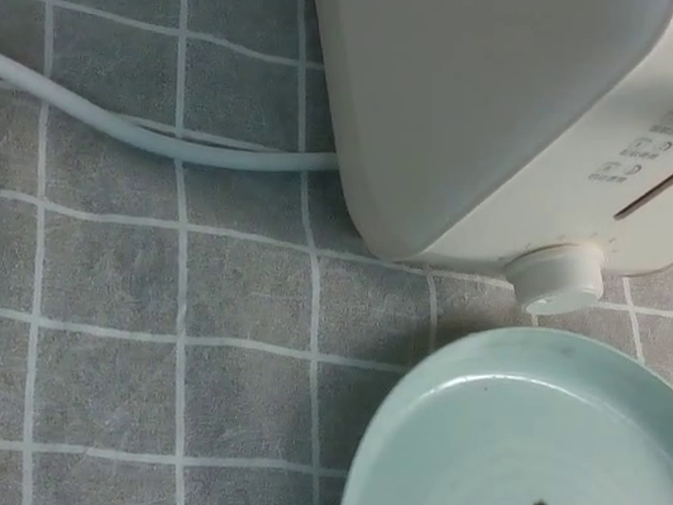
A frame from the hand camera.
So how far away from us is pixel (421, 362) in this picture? 39.7 centimeters
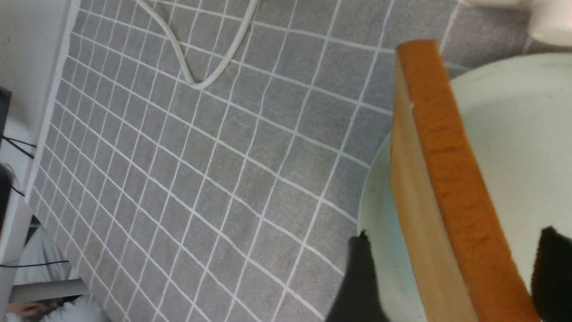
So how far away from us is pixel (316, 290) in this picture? 32.1 centimeters
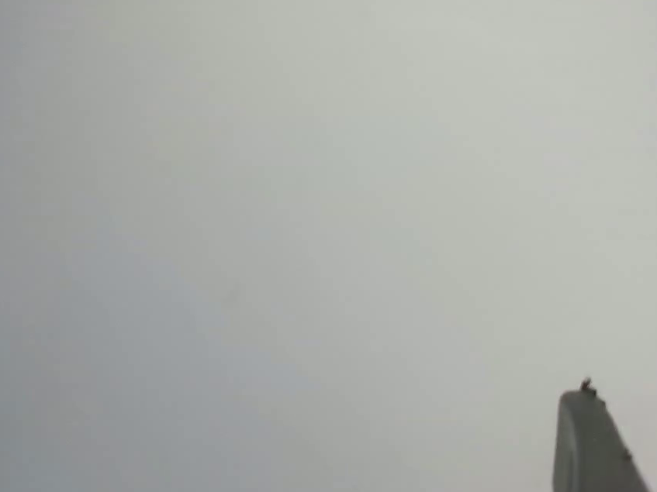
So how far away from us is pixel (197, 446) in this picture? 46.1 centimeters
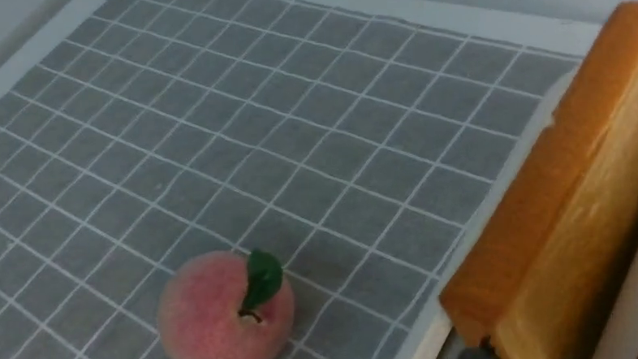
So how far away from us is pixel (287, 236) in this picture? 52.2 centimeters
